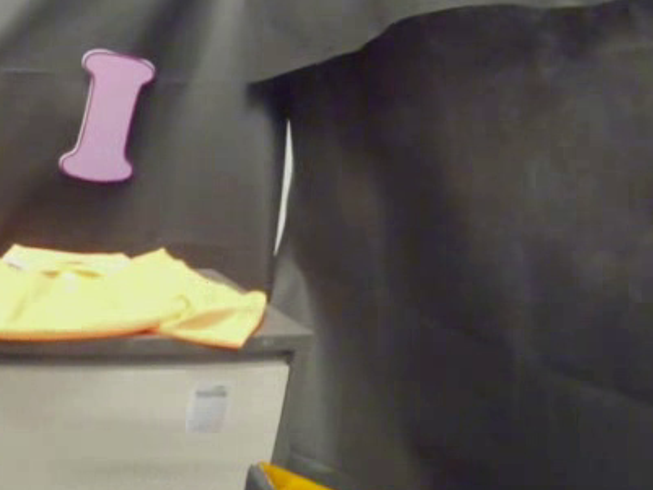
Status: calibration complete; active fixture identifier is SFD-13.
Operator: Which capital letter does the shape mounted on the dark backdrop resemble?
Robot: The letter I
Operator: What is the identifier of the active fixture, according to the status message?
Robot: The active fixture identifier is SFD-13.
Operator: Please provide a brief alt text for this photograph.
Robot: A yellow-orange garment lies on a cabinet in front of dark drapes, with a purple shape hanging above it.
Operator: nearer the camera? the crumpled orange-yellow garment at (67, 297) or the spot at (261, 57)
Reply in plain English.
Robot: In the comparison between the crumpled orange-yellow garment at (67, 297) and the spot at (261, 57), the closer to the camera is the crumpled orange-yellow garment at (67, 297).
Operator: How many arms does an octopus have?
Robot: Eight arms
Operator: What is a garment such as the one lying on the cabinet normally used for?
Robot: It is normally worn to cover the body.
